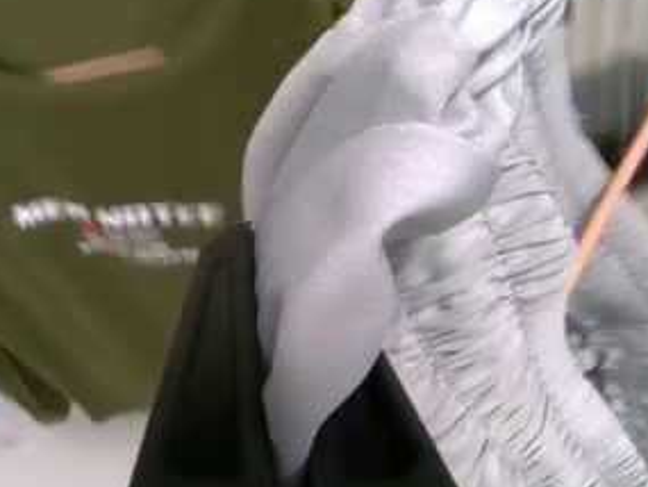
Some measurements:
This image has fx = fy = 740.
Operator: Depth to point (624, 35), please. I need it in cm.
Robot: 108.6
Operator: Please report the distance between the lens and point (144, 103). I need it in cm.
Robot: 41.7
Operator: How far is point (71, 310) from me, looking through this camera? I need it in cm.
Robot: 61.1
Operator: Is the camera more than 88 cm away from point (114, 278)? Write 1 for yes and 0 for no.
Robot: 0
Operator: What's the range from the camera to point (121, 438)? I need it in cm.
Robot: 125.9
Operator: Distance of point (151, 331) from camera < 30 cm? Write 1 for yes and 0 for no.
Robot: 0
